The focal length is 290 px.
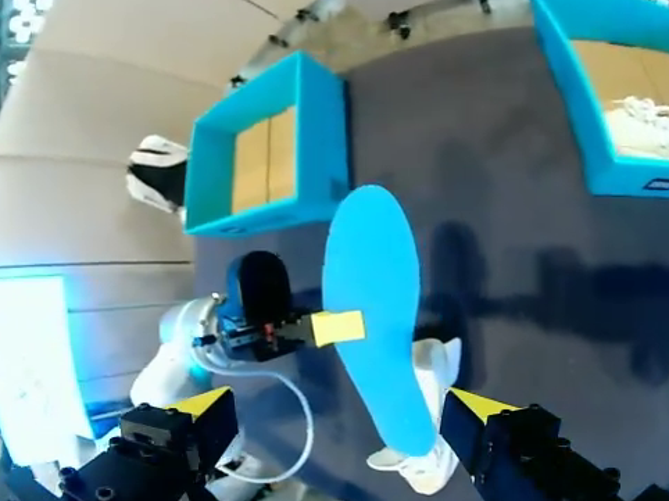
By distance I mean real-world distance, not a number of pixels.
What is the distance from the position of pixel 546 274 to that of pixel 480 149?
212mm

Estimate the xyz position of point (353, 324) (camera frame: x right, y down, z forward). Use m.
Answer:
(0.015, 0.058, 0.225)

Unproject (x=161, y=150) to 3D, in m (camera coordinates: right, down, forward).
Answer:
(-0.976, -0.600, 1.394)

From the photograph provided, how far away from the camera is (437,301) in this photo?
0.428 meters

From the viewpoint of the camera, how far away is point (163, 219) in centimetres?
179.5

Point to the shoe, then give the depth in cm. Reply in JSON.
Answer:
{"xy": [433, 464], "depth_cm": 31.0}

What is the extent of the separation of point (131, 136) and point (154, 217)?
610 millimetres

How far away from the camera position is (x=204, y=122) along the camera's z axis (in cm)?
64.9

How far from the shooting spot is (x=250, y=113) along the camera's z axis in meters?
0.645

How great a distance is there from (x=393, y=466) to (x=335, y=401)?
0.882ft

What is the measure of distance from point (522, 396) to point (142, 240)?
2.093 m

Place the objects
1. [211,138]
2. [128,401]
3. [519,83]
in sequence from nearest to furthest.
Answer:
[519,83]
[211,138]
[128,401]

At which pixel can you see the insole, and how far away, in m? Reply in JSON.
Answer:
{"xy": [376, 308], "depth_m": 0.221}

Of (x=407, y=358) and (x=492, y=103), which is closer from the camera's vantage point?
(x=407, y=358)

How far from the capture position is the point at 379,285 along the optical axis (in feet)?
0.728

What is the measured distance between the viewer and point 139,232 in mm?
1650

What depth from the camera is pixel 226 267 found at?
0.753m

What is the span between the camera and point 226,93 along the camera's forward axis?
214.2 centimetres

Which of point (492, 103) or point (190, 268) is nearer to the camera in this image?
point (492, 103)
